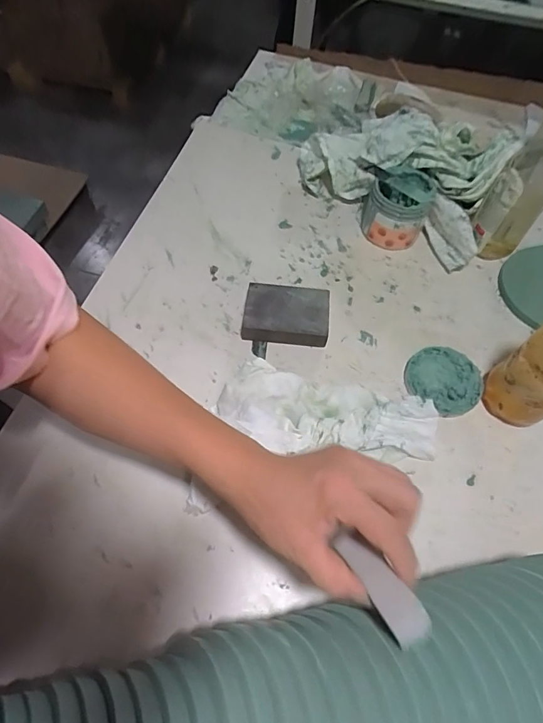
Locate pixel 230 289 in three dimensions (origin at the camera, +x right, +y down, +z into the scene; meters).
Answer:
(-0.053, -0.093, 0.554)

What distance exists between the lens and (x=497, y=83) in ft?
2.519

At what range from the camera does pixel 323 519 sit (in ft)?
0.901

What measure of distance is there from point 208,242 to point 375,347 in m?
0.267

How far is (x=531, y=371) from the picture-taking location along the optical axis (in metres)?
0.404

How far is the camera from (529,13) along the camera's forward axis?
951mm

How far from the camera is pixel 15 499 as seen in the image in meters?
0.405

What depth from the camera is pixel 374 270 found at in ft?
1.894

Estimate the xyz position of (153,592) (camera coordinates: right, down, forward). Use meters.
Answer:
(-0.103, 0.204, 0.380)

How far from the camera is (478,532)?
16.69 inches

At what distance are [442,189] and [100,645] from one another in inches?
23.84

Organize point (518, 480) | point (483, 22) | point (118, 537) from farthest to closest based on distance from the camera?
point (483, 22), point (518, 480), point (118, 537)

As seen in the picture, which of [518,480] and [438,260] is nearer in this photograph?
[518,480]

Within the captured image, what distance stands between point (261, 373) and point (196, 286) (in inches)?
6.78

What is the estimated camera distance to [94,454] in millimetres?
433

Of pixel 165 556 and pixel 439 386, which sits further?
pixel 439 386

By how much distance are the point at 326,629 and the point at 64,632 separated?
0.219 m

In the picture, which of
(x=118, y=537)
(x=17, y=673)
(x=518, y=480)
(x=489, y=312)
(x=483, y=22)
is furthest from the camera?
(x=483, y=22)

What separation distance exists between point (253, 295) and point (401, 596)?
348 millimetres

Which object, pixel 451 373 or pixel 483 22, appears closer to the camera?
pixel 451 373

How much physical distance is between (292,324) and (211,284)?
0.131 metres

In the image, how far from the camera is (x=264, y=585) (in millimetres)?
387

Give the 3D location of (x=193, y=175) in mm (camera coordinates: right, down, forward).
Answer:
(-121, -288, 668)
